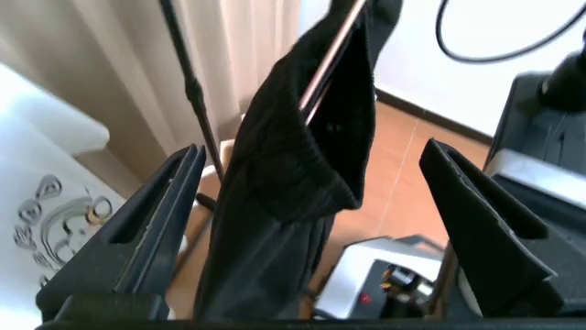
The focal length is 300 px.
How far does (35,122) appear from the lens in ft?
1.586

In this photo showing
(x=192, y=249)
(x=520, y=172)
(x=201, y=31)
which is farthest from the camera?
(x=192, y=249)

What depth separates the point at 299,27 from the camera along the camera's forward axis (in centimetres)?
162.3

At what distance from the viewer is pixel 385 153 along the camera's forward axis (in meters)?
1.574

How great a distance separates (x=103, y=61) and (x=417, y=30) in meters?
1.243

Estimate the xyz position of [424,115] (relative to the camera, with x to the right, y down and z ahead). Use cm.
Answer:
(73.8, -27.1, 166.4)

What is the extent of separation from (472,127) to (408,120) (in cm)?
32.2

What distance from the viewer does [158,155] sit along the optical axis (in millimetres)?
975

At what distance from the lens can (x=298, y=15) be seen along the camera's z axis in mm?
1556

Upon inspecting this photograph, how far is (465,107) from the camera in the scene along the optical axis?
151.5 cm

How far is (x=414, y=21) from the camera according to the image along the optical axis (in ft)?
4.273

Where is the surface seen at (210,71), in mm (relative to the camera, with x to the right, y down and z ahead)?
(-290, -335, 1085)

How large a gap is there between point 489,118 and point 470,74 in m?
0.280

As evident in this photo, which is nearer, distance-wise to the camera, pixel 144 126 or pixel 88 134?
pixel 88 134

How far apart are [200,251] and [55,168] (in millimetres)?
895

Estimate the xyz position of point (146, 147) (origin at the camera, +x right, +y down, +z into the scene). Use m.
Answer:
(-0.441, -0.055, 0.918)

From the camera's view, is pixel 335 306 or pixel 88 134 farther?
pixel 335 306

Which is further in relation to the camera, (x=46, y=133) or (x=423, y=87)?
(x=423, y=87)

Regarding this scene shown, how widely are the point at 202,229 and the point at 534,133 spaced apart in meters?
1.187

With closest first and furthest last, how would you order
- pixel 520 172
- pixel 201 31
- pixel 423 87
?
1. pixel 520 172
2. pixel 201 31
3. pixel 423 87

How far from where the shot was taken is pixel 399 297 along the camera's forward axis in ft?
3.280

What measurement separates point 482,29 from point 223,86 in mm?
1056

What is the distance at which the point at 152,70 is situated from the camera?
0.847 metres
